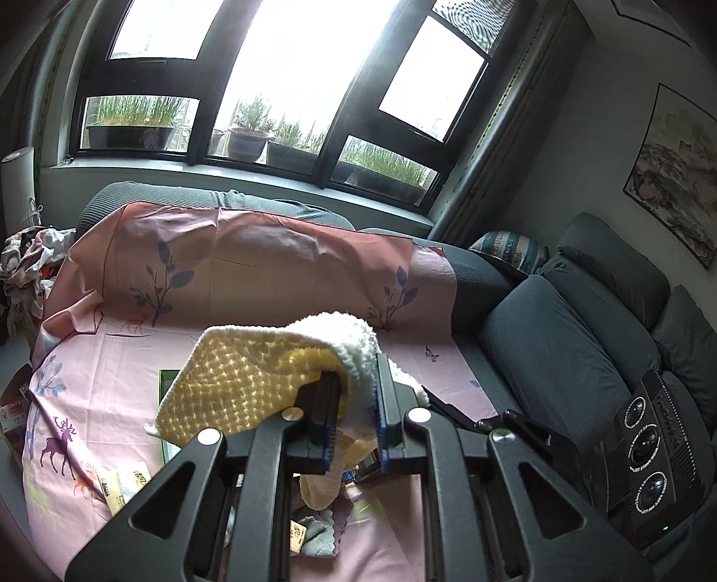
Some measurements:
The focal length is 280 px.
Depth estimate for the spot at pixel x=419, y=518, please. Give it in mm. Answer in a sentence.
Its depth is about 363 millimeters.

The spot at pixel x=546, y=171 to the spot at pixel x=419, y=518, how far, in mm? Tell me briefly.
roughly 1544 millimeters

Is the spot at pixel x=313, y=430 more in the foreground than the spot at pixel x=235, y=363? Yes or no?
yes

